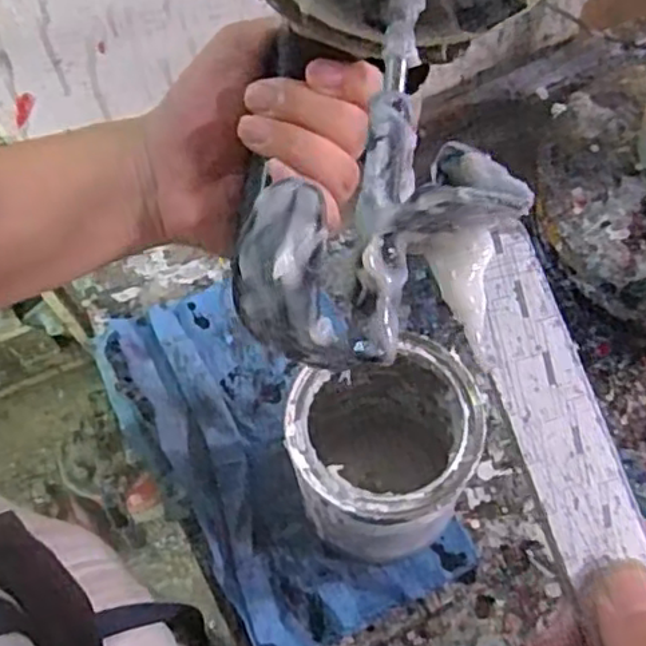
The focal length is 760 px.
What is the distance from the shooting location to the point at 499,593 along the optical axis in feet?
1.648

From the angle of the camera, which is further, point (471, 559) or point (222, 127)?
point (471, 559)

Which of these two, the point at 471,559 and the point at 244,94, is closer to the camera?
the point at 244,94

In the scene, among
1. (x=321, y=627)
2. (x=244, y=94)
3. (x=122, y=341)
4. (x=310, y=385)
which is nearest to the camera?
(x=244, y=94)

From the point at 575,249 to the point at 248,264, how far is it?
37.0 centimetres

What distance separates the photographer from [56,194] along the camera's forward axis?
0.374 meters

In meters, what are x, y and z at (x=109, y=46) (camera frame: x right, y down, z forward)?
(-0.151, -0.196, 0.552)

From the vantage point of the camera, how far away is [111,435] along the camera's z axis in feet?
4.476

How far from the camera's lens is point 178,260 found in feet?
2.134

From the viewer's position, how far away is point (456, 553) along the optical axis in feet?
1.699

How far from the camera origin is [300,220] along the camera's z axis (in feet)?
0.780

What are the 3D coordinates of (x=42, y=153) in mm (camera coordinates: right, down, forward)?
(-135, -81, 376)

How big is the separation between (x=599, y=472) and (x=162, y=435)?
0.378 meters

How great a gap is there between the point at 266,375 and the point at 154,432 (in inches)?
3.74

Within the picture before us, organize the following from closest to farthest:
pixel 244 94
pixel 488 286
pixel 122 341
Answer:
pixel 488 286 < pixel 244 94 < pixel 122 341

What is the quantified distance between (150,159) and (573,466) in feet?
0.794

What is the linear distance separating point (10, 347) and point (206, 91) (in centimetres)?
124.9

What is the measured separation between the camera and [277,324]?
10.29 inches

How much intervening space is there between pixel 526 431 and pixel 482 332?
0.116 feet

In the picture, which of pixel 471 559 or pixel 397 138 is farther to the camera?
pixel 471 559

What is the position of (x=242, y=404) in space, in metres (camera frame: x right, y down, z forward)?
(-0.061, 0.062, 0.582)

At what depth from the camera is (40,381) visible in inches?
60.88

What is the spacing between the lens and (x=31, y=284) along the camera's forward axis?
38.4 centimetres
